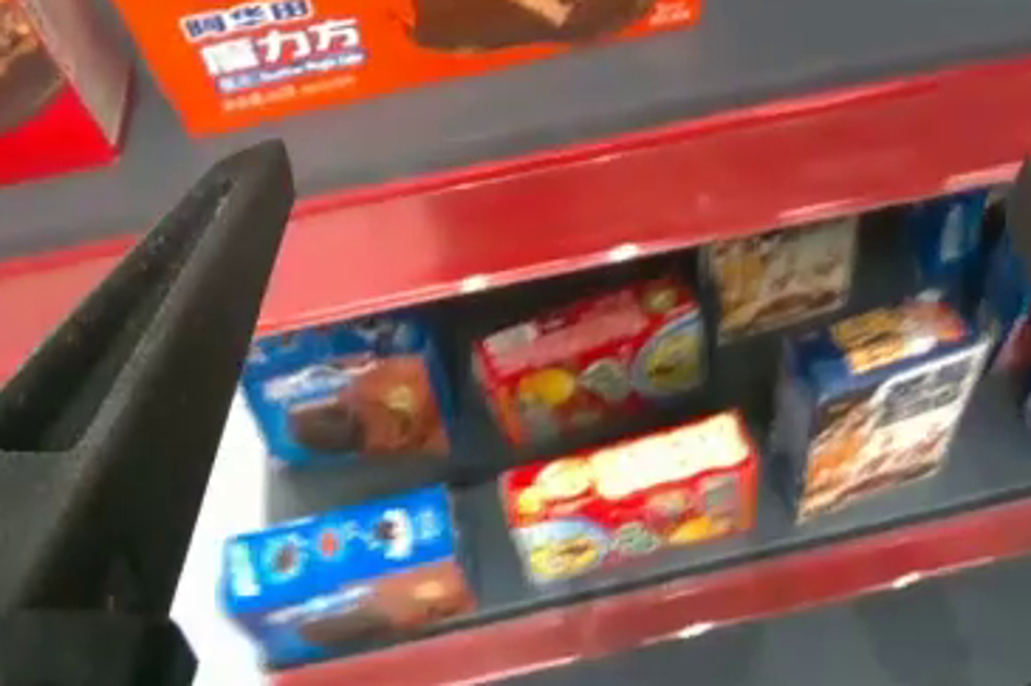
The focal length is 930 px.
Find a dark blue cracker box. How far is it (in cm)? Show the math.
Pixel: (340, 577)
Opposite edges: (226, 609), (456, 553)
Size in pixels = √((456 − 226)² + (609 − 553)²) = 237 px
Physical size ≈ 12.8 cm
Distance from the camera = focal length × physical size ÷ size in pixels = 930 × 12.8 ÷ 237 = 50.2 cm
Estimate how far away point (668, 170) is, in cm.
27.6
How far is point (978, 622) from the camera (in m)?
0.81
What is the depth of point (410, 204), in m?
0.27
